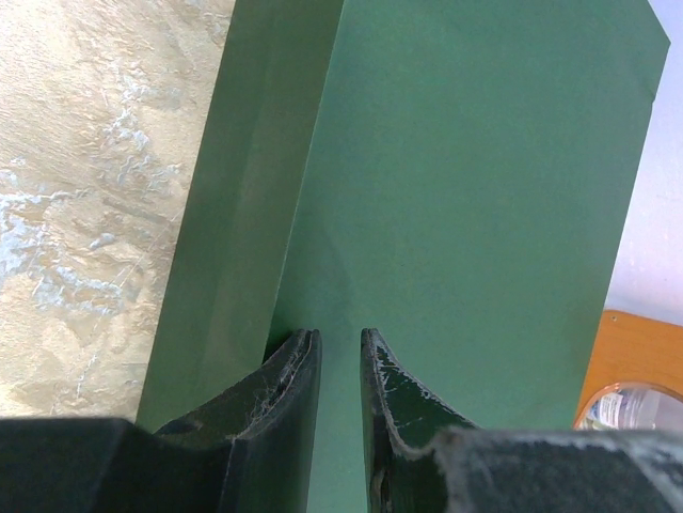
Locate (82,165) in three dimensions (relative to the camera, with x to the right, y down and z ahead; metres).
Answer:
(-0.092, -0.033, 0.168)

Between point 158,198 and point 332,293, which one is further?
point 158,198

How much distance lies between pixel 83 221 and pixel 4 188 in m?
0.03

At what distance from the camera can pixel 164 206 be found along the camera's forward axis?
7.41 inches

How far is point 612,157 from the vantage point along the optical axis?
0.26m

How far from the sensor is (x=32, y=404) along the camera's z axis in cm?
17.1

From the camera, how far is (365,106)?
0.510ft

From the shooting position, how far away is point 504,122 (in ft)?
0.64

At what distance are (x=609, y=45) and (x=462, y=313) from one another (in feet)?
0.54

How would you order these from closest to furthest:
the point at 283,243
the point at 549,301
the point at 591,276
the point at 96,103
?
the point at 283,243 → the point at 96,103 → the point at 549,301 → the point at 591,276

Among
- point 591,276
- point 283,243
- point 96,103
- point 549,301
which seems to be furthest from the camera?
point 591,276

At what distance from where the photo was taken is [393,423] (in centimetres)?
7.4

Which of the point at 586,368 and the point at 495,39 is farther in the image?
the point at 586,368

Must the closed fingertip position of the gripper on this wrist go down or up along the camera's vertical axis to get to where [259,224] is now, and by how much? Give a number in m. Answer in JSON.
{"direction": "up", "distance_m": 0.036}

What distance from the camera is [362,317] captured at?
0.17m

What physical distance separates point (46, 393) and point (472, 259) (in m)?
0.17

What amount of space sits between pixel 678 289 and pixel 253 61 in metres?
0.45

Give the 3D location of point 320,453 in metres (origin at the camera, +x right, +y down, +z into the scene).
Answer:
(-0.007, 0.070, 0.162)

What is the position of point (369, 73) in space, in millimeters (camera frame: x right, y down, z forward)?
(10, -61, 154)

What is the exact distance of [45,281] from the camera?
16.7 centimetres

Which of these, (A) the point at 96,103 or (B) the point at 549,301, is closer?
(A) the point at 96,103

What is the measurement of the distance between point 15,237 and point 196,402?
8.3 centimetres

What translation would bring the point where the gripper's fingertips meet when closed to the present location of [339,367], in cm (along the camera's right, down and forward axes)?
(0.0, 1.4, 1.5)

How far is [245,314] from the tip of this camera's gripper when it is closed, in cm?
3.1

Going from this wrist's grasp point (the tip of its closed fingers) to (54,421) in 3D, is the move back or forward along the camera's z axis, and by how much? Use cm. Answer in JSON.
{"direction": "back", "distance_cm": 11.4}

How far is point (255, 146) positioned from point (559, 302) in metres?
0.19

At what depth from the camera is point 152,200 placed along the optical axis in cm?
18.5
